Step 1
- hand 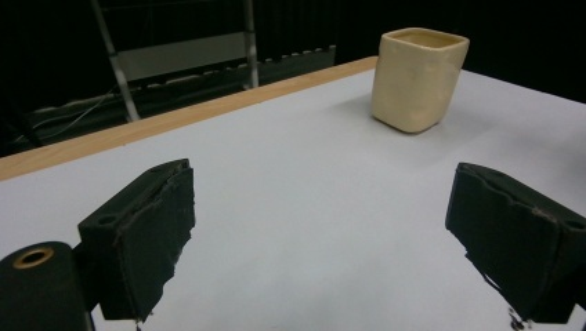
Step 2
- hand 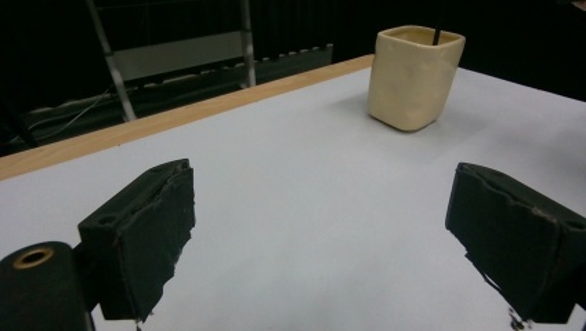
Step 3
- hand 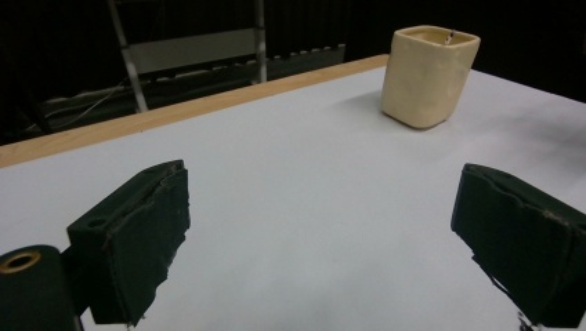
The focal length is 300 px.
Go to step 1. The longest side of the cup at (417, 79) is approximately 14.1 cm.
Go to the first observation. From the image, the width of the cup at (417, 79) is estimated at 9.7 cm.
